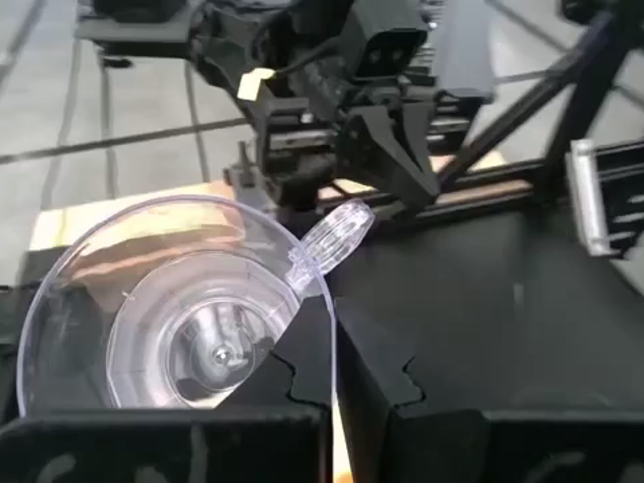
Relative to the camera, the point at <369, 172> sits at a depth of 0.330m.
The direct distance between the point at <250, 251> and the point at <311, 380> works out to 0.076m.
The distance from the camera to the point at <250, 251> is 0.136m.
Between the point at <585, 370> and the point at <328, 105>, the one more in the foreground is the point at <328, 105>.
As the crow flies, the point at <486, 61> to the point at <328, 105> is 0.615m.
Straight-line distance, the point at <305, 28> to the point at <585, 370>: 0.452m.
